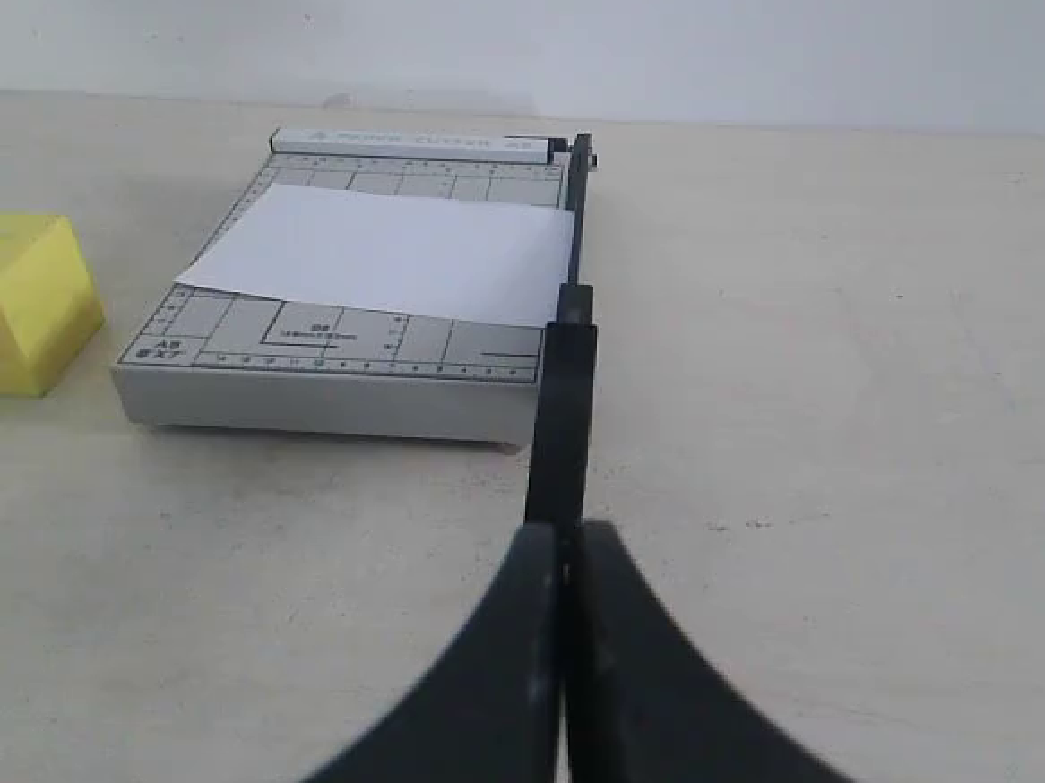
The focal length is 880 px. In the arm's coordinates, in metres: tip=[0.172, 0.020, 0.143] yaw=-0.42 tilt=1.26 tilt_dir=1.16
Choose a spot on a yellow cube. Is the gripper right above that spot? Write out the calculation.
Yellow cube: at (49, 305)
Spot straight below the gripper: below the picture
Gap right in the picture ≈ -0.235 m
Gap up in the picture ≈ 0.254 m
Picture right, in the arm's axes = (cos(yaw), sin(yaw)) = (cos(-0.42), sin(-0.42)) = (0.913, -0.408)
Picture up, in the arm's axes = (-sin(yaw), cos(yaw)) = (0.408, 0.913)
Move = gap right × picture right + gap up × picture up = -0.235 × (0.913, -0.408) + 0.254 × (0.408, 0.913) = (-0.111, 0.328) m
Target = tip + move = (0.172, 0.020) + (-0.111, 0.328) = (0.061, 0.348) m
Distance to move = √((-0.111)² + 0.328²) = 0.346 m
Lined up (within 0.02 m)? 0.346 ≥ 0.02, so no
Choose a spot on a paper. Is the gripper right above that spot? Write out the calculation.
Paper: at (488, 262)
Spot straight below the gripper: below the picture
Gap right in the picture ≈ -0.039 m
Gap up in the picture ≈ 0.290 m
Picture right, in the arm's axes = (cos(yaw), sin(yaw)) = (cos(-0.42), sin(-0.42)) = (0.913, -0.408)
Picture up, in the arm's axes = (-sin(yaw), cos(yaw)) = (0.408, 0.913)
Move = gap right × picture right + gap up × picture up = -0.039 × (0.913, -0.408) + 0.290 × (0.408, 0.913) = (0.083, 0.281) m
Target = tip + move = (0.172, 0.020) + (0.083, 0.281) = (0.255, 0.301) m
Distance to move = √(0.083² + 0.281²) = 0.293 m
Lined up (within 0.02 m)? 0.293 ≥ 0.02, so no
